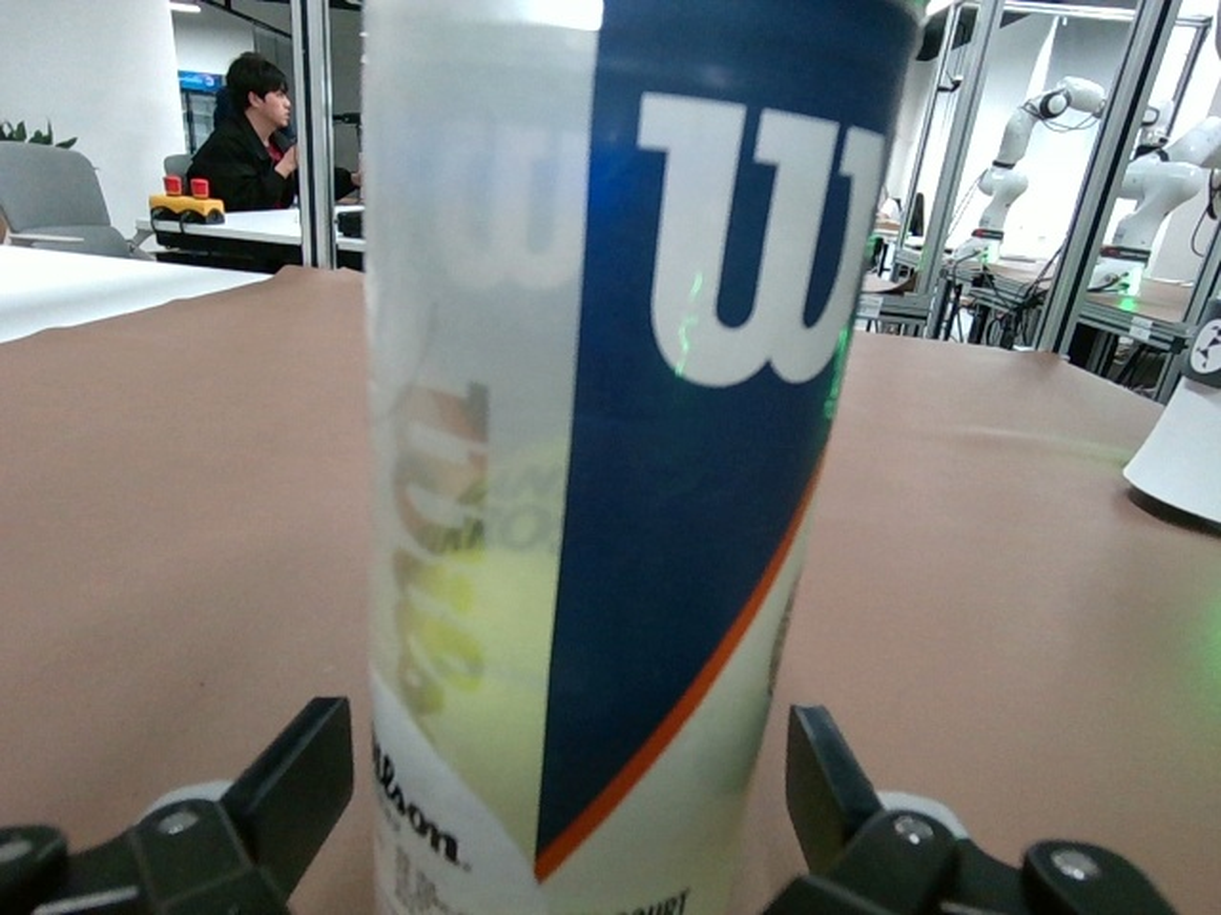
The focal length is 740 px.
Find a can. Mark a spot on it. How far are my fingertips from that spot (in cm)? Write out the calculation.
Where the fingertips would meet: at (570, 745), depth ≈ 16.4 cm
Can: at (620, 189), depth ≈ 7.7 cm
Ahead = object depth - fingertip depth = 7.7 - 16.4 = -8.7 cm
Right of the fingertips ≈ 1.1 cm
Down from the fingertips ≈ -9.1 cm
Straight-line distance = √(ahead² + right² + down²) = √((-8.7)² + 1.1² + (-9.1)²) = 12.6 cm
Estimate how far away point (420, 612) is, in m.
0.103
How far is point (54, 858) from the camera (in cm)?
9.8
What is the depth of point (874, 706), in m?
0.293
